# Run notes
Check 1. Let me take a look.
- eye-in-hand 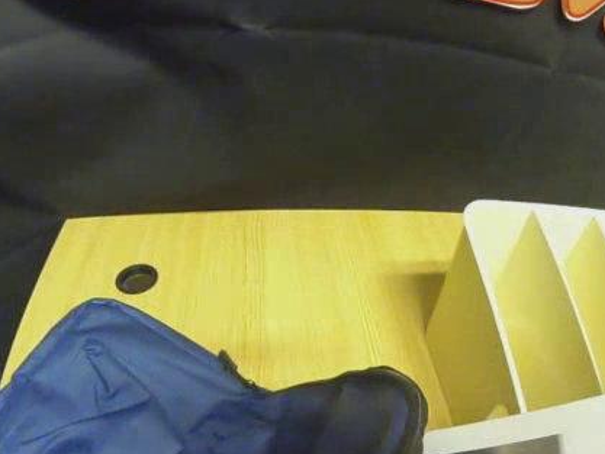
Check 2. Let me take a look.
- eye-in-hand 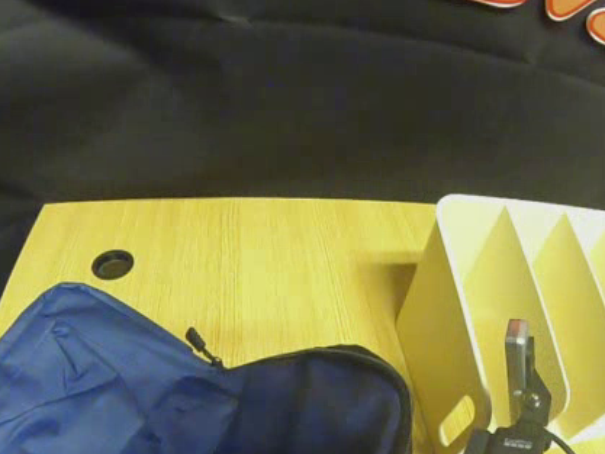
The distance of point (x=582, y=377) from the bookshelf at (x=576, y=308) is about 8.4 centimetres.
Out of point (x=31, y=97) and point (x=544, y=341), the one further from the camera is point (x=31, y=97).
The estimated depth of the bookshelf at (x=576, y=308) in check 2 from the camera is 41.4 centimetres.
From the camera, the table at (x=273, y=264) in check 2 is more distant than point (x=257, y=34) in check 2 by 13.3 centimetres.
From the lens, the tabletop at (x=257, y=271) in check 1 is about 59.0 centimetres away.
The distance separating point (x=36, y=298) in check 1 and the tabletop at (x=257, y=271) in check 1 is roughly 30.1 centimetres.
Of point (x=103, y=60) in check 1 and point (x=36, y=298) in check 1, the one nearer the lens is point (x=103, y=60) in check 1.
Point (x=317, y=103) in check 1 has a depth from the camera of 53.0 centimetres.
